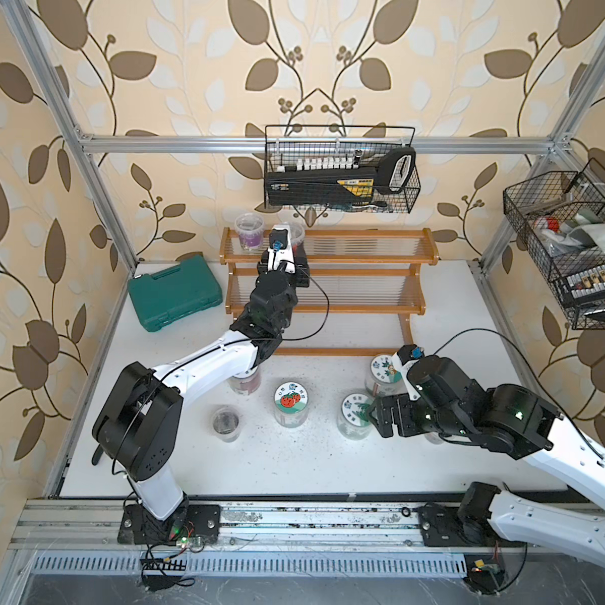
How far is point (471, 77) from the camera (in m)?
0.830
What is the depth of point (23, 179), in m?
0.773
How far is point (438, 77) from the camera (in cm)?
83.2
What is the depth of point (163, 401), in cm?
46.1
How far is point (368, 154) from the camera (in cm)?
93.8
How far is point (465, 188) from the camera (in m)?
1.050
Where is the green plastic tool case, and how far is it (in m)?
(175, 294), 1.115 m
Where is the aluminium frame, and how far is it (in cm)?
(82, 148), 93.7 cm
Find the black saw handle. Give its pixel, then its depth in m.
(390, 157), 0.840 m
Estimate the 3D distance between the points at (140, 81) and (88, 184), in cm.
31.9
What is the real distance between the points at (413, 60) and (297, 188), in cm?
36.7
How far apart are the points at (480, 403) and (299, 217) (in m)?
0.762
